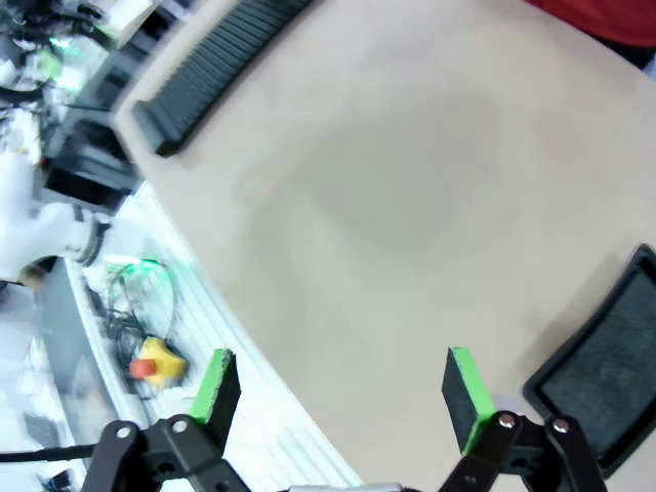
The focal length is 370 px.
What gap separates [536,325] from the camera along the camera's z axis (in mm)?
315

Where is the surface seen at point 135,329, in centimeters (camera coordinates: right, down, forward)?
(-43.6, 17.1, 74.0)

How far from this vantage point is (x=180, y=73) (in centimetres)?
59.7

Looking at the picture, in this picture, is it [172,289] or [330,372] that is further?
[172,289]

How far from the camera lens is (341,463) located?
0.516 meters

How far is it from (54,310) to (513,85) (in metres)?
1.220

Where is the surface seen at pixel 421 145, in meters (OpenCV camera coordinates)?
(0.106, -0.125, 0.403)

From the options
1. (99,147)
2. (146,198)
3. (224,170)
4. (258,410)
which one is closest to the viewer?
(224,170)

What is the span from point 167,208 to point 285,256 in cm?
25.3

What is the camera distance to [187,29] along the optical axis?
65.7 centimetres

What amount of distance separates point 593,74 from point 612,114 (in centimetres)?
5.9

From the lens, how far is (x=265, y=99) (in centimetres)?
51.8

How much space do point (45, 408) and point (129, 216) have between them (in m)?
0.718

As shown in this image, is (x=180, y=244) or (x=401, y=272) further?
(x=180, y=244)

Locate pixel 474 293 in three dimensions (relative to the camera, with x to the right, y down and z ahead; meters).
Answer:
(0.145, 0.040, 0.349)

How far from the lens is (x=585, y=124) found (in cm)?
32.3

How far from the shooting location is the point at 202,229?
20.57 inches

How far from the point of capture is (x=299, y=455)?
0.547m

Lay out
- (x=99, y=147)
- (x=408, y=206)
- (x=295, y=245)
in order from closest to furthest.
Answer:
(x=408, y=206) → (x=295, y=245) → (x=99, y=147)

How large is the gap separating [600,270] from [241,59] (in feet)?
1.897

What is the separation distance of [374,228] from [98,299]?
786 mm

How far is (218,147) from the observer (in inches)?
21.28
